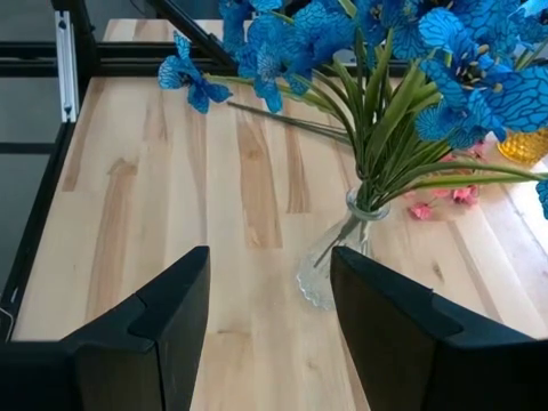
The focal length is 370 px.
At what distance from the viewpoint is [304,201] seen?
472mm

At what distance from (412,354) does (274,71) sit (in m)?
0.12

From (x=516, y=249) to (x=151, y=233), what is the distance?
43.5cm

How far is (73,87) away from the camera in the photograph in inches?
20.04

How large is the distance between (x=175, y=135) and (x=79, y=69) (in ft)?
0.64

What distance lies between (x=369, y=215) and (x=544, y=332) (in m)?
0.27

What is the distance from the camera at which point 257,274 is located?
0.40 m

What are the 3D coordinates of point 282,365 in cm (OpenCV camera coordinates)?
(0.7, 15.1, 35.1)

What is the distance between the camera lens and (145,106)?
1.792 feet

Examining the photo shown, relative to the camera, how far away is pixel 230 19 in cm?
16.8

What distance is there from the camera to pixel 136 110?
1.773 ft

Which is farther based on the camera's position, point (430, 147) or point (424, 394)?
point (430, 147)

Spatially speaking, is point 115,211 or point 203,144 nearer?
point 115,211

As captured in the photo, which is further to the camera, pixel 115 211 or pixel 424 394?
pixel 115 211

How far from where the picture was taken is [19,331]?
1.100 ft

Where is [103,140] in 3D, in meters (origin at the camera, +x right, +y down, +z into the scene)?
(-0.237, -0.090, 0.495)

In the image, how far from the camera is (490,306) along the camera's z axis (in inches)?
16.37

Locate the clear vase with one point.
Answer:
(319, 280)
